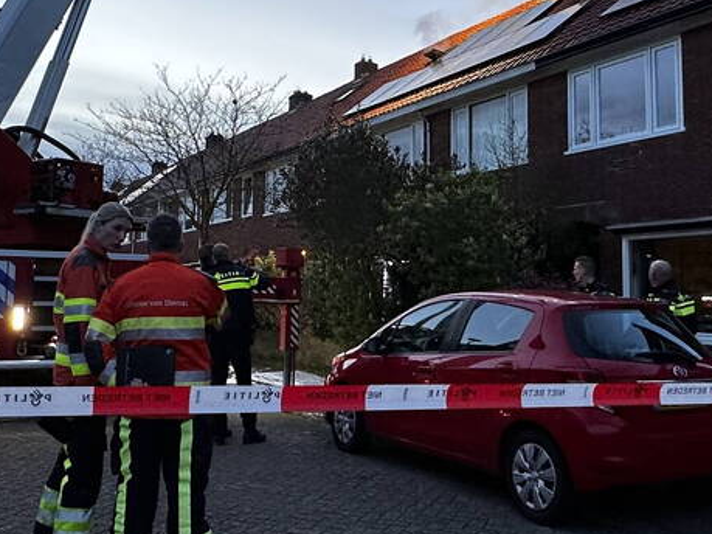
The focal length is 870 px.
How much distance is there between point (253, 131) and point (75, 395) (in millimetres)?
21793

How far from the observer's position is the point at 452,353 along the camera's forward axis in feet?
21.8

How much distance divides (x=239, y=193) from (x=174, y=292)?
71.6 ft

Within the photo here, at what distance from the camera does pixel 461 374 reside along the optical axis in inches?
255

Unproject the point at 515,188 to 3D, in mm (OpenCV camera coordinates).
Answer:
(2604, -1297, 14197)

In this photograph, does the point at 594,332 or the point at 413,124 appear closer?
the point at 594,332

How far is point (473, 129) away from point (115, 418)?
13211 millimetres

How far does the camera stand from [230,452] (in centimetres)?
781

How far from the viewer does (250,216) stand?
89.3 ft

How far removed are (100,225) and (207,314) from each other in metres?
0.85

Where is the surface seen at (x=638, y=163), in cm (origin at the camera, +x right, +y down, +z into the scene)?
(408, -151, 1259)

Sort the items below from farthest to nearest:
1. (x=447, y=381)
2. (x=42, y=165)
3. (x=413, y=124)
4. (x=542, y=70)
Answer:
(x=413, y=124), (x=542, y=70), (x=42, y=165), (x=447, y=381)

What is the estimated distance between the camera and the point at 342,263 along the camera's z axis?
14.3m

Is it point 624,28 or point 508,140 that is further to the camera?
point 508,140

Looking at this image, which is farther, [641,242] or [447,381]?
[641,242]

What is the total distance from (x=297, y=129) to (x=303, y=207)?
1227cm

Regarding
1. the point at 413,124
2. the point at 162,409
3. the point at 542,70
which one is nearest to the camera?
the point at 162,409

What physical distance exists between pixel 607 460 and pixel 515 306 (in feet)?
4.32

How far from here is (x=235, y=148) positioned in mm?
23313

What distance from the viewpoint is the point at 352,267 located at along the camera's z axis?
14.0 meters

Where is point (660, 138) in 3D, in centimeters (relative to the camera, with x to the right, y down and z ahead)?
(429, -182, 1226)

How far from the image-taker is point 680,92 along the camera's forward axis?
39.6ft

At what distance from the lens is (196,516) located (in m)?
4.24
